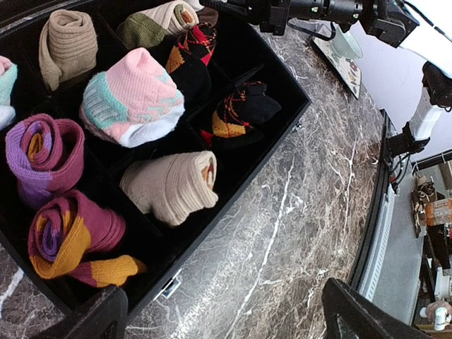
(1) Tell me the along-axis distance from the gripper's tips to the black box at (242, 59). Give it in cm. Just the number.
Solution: 28
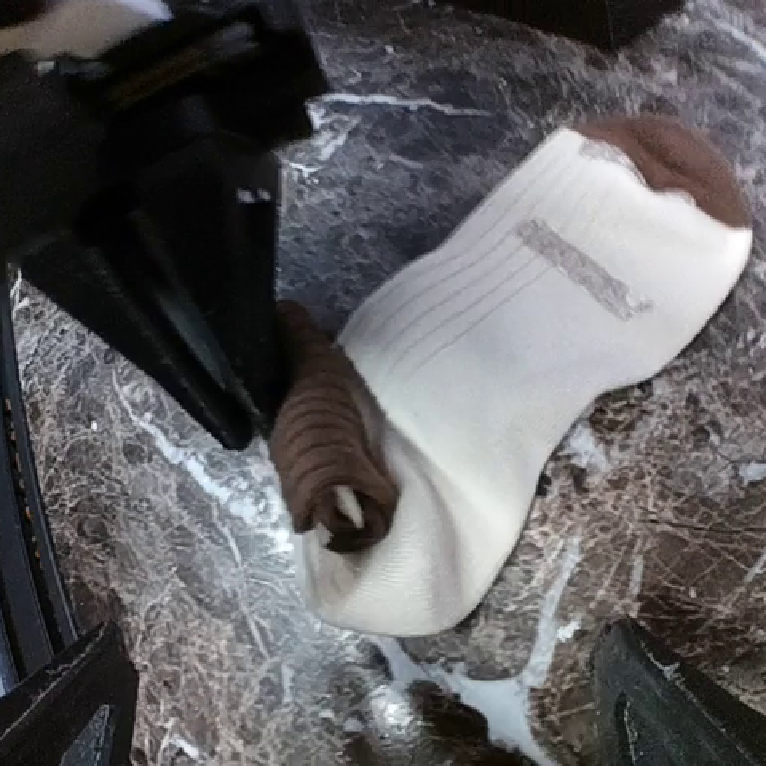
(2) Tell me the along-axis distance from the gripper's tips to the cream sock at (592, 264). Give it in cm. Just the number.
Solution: 8
